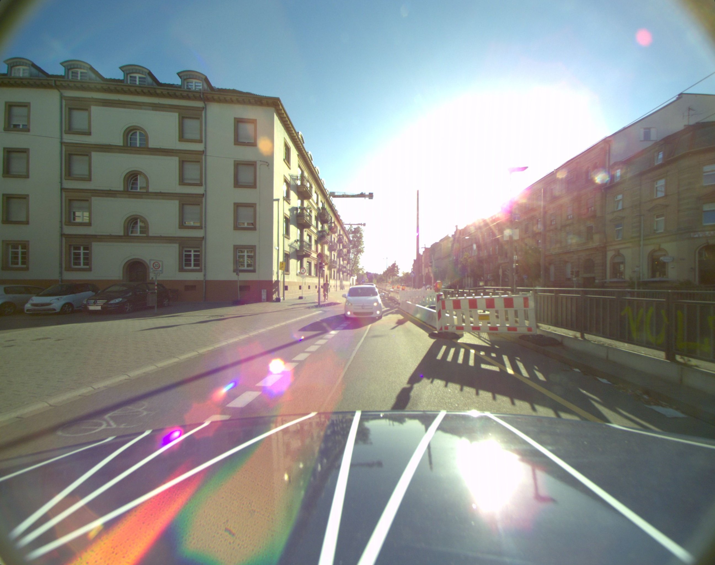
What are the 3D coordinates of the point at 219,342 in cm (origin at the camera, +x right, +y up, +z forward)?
(-411, -168, 743)

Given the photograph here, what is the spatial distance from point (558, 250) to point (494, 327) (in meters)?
39.6

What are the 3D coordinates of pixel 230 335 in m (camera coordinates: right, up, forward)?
(-4.16, -1.64, 8.12)

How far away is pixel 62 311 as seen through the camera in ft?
39.7

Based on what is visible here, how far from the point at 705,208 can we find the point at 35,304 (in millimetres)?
49741

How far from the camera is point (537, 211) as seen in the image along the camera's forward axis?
143 ft

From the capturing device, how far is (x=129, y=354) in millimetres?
6142

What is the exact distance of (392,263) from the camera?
193 feet

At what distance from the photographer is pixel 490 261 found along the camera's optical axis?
2407 inches

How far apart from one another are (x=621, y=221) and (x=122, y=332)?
43960 millimetres

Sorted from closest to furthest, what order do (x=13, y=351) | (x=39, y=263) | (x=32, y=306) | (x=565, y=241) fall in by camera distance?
(x=13, y=351) → (x=32, y=306) → (x=39, y=263) → (x=565, y=241)

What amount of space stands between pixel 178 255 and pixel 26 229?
9871mm

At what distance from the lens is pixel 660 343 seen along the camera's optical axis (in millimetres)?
3577

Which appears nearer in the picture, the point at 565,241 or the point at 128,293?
the point at 128,293

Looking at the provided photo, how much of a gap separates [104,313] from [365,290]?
12.5 m

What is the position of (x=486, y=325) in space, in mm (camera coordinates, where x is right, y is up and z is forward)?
(3231, -1020, 6365)

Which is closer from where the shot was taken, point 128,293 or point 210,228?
point 128,293

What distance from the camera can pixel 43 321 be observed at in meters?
11.2

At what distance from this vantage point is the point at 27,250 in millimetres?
17108

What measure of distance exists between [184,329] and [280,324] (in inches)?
133

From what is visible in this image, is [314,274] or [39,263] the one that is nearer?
[39,263]

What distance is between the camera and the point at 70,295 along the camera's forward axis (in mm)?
12531

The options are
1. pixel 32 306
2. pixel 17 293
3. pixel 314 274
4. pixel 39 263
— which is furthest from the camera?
pixel 314 274
